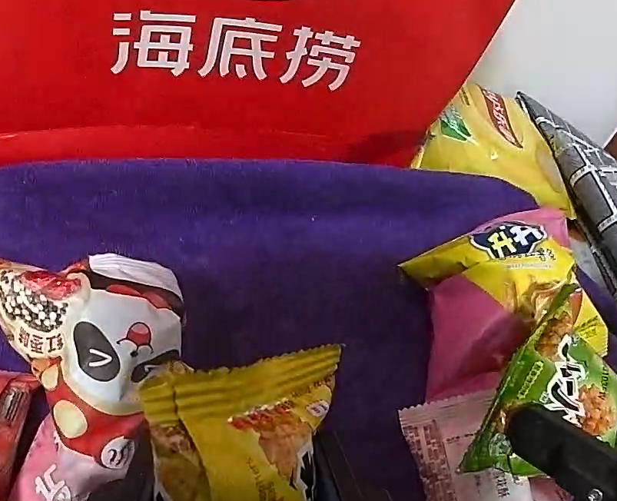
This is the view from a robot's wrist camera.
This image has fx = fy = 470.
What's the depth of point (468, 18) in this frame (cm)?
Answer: 18.0
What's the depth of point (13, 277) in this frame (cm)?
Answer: 10.6
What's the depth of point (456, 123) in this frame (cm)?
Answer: 28.1
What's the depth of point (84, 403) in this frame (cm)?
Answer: 10.2
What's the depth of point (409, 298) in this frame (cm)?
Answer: 22.7
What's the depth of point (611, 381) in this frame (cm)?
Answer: 13.5
